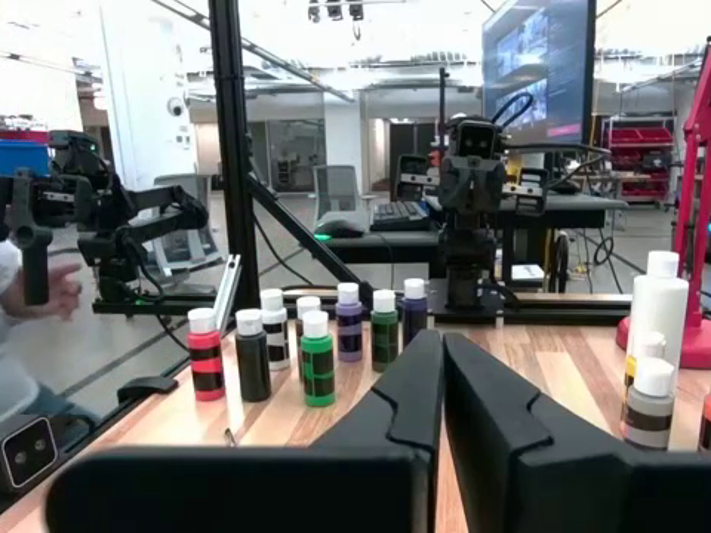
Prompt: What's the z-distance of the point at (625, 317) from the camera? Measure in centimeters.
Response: Approximately 66.1 cm.

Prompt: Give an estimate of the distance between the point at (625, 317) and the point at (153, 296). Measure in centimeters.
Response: Approximately 78.4 cm.

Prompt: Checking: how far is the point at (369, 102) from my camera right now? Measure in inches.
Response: Approximately 204.6 in.

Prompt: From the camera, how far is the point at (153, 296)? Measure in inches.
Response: Approximately 35.2 in.

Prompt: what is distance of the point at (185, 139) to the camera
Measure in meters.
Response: Approximately 4.041 m.

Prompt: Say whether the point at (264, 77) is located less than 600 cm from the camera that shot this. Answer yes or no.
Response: Yes.

